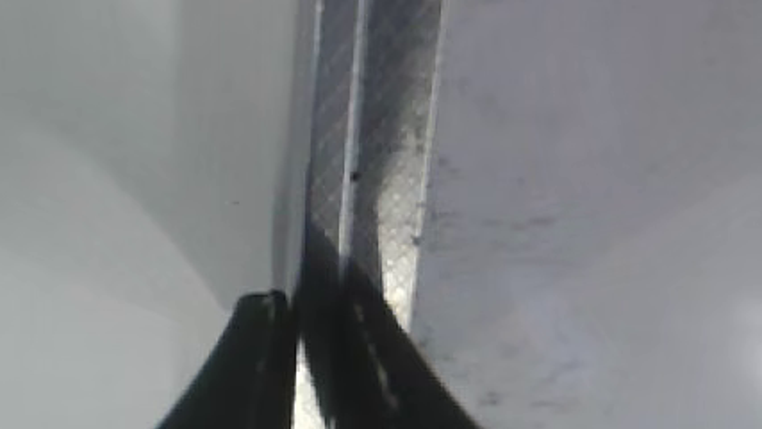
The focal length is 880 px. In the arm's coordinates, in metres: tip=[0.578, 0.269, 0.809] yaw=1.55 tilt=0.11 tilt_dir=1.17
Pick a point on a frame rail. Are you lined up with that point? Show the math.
Frame rail: pixel (377, 86)
Going straight down, the gripper lands at: (309, 348)
Offset right in the image ≈ 0.008 m
Offset up in the image ≈ 0.041 m
Image right, in the arm's axes = (cos(yaw), sin(yaw)) = (cos(1.55), sin(1.55)) = (0.021, 1.000)
Image up, in the arm's axes = (-sin(yaw), cos(yaw)) = (-1.000, 0.021)
Move = offset right × image right + offset up × image up = 0.008 × (0.021, 1.000) + 0.041 × (-1.000, 0.021) = (-0.041, 0.009) m
New position = tip + move = (0.578, 0.269) + (-0.041, 0.009) = (0.537, 0.278) m
Length of the move = √((-0.041)² + 0.009²) = 0.042 m
Lined up (within 0.02 m)? 0.042 ≥ 0.02, so no
